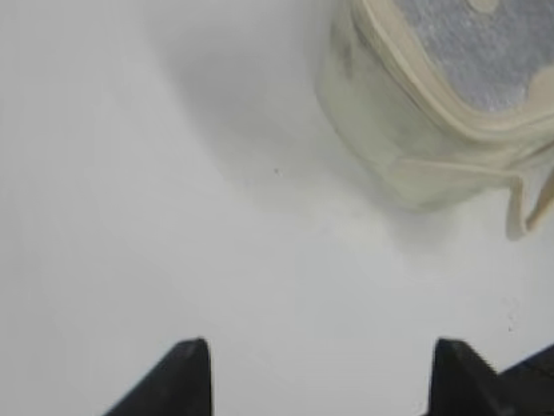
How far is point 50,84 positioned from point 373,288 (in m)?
0.274

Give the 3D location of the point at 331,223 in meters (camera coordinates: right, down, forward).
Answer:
(0.039, 0.011, 0.461)

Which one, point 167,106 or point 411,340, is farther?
point 167,106

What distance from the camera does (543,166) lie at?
16.35 inches

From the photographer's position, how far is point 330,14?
0.520 m

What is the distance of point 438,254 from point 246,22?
0.757ft

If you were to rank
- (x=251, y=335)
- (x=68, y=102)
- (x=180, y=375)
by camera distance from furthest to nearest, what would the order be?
1. (x=68, y=102)
2. (x=251, y=335)
3. (x=180, y=375)

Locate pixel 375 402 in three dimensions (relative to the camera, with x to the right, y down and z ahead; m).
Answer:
(0.064, 0.125, 0.420)

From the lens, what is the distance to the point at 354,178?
18.64 inches

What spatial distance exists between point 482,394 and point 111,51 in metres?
0.455

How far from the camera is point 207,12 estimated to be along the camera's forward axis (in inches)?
20.23

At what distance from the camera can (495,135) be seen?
13.40 inches

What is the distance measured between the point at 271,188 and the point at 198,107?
0.273ft

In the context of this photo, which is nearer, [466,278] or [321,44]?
[466,278]

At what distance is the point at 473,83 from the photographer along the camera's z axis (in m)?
0.350

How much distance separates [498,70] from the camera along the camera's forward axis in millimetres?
353

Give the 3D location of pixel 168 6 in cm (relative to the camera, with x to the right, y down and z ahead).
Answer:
(-8.3, -15.6, 51.4)

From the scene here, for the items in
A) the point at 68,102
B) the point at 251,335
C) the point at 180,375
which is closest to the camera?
the point at 180,375

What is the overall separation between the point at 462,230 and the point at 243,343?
0.571 ft

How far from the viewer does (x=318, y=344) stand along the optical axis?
0.431 m

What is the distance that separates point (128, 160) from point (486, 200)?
25.8 cm

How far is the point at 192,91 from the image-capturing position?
0.490 m
